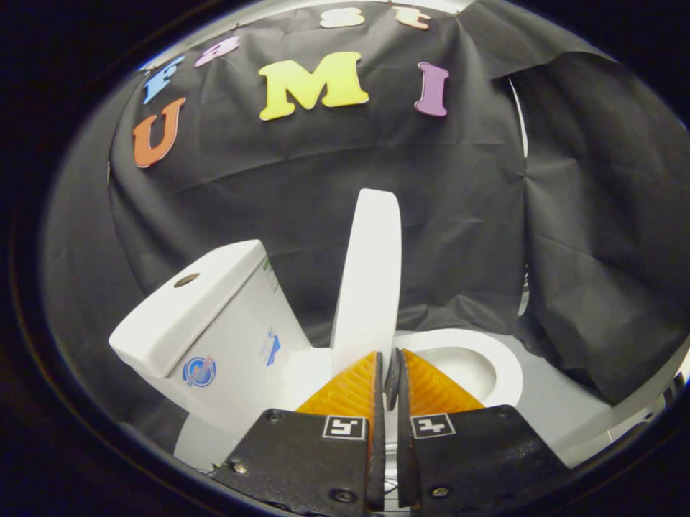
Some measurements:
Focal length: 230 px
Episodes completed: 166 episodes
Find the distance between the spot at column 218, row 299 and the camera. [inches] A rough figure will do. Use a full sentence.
In this image, the depth of the spot at column 218, row 299 is roughly 11 in.
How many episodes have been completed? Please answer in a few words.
166 episodes
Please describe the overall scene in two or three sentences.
A white toilet with its lid raised stands in front of a black fabric backdrop decorated with colourful letters. Two gripper fingers with orange ribbed surfaces and black-and-white markers extend into view from the bottom of the picture.
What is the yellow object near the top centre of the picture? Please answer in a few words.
A letter M
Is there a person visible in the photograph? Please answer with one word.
No
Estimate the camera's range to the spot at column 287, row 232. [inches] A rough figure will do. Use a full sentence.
Looking through the camera, the spot at column 287, row 232 is about 35 in away.
